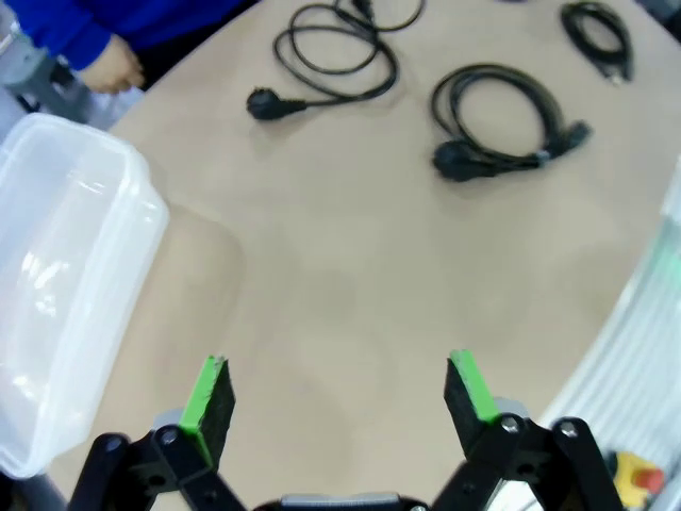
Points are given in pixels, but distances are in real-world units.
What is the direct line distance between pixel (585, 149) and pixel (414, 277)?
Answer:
275 millimetres
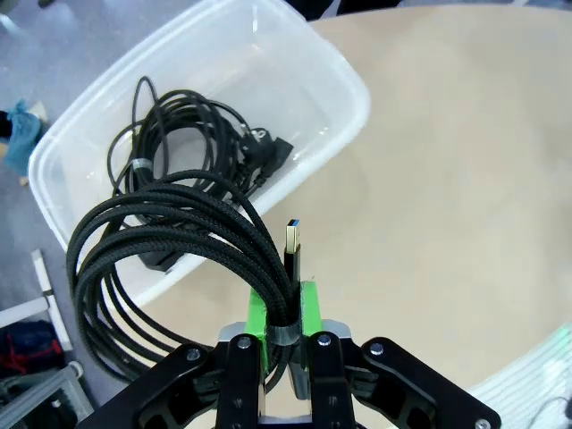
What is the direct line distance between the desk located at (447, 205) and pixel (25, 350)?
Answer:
1742 millimetres
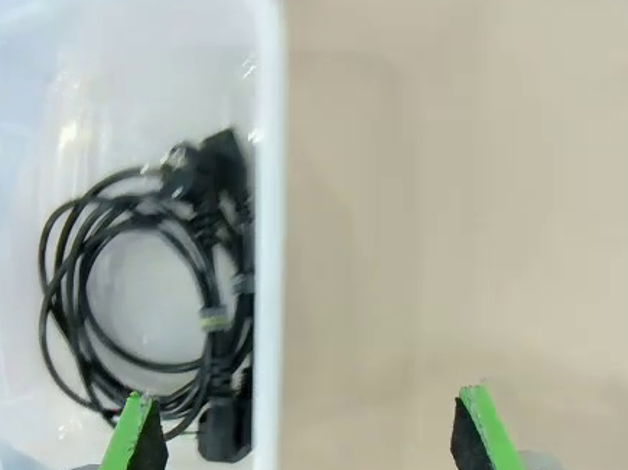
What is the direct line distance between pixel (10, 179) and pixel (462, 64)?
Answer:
328 millimetres
